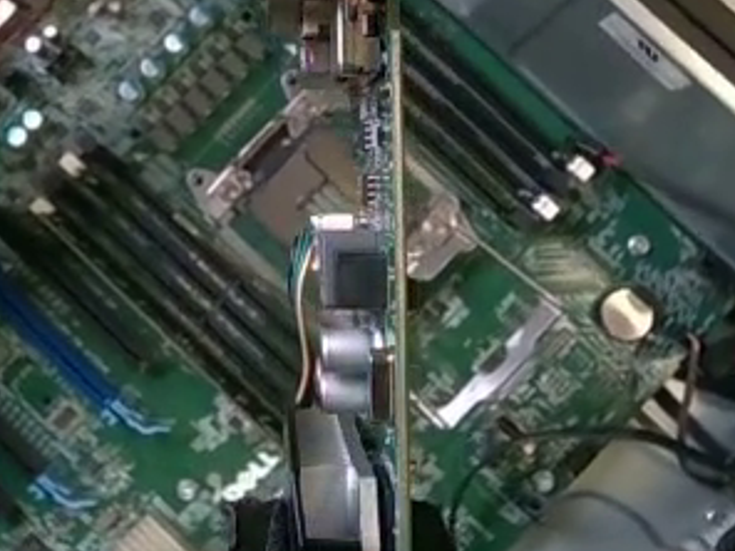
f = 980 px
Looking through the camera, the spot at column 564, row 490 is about 41 centimetres away.
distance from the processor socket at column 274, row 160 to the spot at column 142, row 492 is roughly 14 centimetres
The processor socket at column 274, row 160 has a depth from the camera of 39 centimetres.
